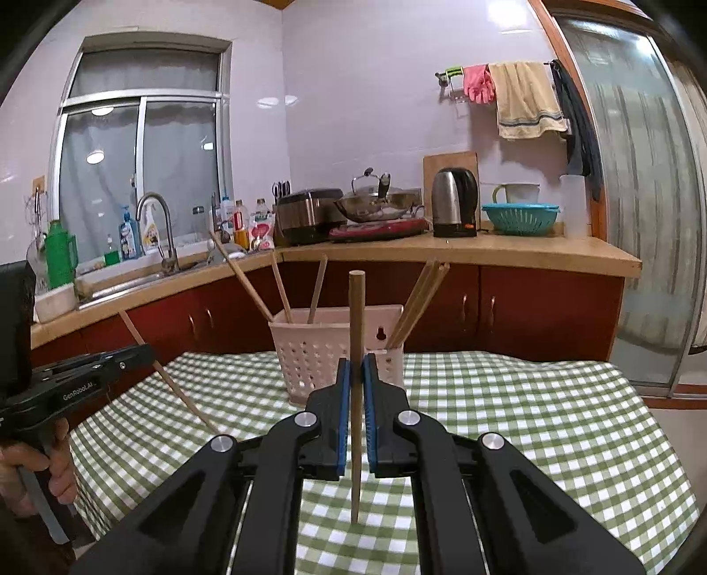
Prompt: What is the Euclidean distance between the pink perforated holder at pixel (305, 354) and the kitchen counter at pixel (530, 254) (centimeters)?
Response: 49.1

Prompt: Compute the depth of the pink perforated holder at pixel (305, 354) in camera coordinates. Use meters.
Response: 0.366

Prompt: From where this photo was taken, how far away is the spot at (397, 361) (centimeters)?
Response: 34.7

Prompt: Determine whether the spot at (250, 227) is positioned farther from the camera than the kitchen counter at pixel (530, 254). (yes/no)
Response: Yes

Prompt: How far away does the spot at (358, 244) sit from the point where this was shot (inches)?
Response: 33.7

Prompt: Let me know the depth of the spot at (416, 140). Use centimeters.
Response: 110.0

